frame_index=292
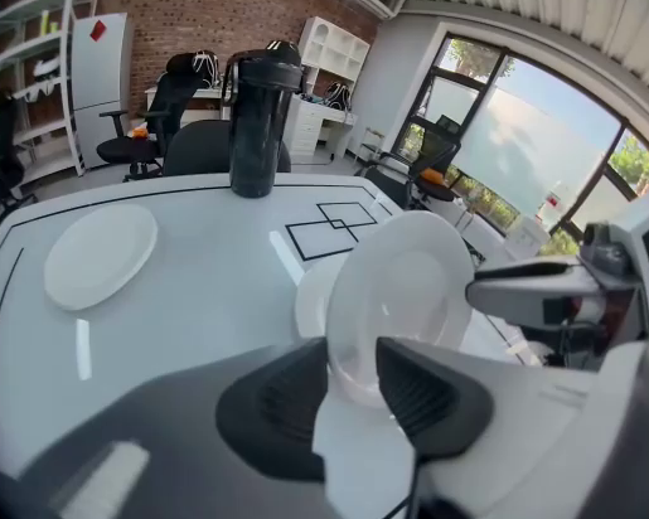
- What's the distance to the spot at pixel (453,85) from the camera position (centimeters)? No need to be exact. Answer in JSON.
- {"estimate_cm": 164}
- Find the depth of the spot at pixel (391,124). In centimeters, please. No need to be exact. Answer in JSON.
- {"estimate_cm": 228}
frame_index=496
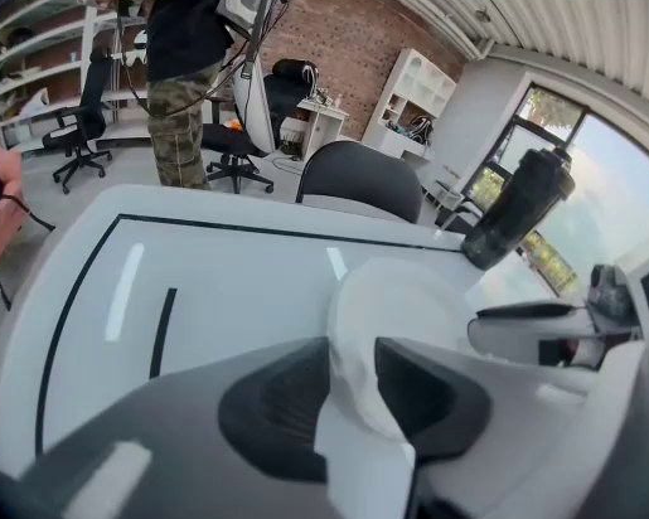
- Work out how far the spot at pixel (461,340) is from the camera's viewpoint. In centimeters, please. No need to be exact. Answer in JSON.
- {"estimate_cm": 13}
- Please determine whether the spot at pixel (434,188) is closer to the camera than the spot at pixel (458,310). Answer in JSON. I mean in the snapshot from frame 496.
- {"estimate": false}
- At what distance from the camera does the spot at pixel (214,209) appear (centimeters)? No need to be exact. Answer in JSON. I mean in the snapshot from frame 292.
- {"estimate_cm": 24}
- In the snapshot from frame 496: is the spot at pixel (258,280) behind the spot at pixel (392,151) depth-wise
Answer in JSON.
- {"estimate": false}
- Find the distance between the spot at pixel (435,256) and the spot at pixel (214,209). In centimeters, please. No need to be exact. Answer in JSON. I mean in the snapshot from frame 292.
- {"estimate_cm": 27}
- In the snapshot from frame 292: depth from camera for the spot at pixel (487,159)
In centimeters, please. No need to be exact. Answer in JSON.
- {"estimate_cm": 169}
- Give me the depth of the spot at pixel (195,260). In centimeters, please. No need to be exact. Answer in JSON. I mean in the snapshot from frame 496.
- {"estimate_cm": 13}
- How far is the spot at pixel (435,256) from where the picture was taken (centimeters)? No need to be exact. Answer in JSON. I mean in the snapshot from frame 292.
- {"estimate_cm": 13}
